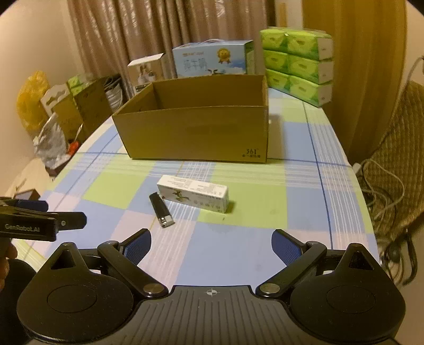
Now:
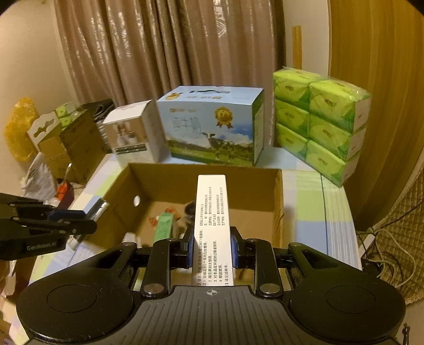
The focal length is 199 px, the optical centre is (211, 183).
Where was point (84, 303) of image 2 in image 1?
on the gripper
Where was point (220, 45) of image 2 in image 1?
[219, 23]
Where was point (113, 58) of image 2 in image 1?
[122, 36]
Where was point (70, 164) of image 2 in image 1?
[82, 125]
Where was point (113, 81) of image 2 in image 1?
[121, 56]
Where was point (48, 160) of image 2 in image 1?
[60, 123]
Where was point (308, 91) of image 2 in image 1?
[285, 38]
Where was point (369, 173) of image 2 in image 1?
[349, 114]
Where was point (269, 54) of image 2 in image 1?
hidden
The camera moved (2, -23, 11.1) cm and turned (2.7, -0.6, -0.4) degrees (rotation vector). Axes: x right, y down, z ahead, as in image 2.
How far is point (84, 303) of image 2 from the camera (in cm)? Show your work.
Same point in image 1: it moves with the camera, so can't triangulate
Depth ≈ 4.2 cm
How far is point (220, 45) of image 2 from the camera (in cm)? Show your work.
Same point in image 1: (219, 23)
Lens distortion: too large to triangulate
Depth ≈ 104.4 cm
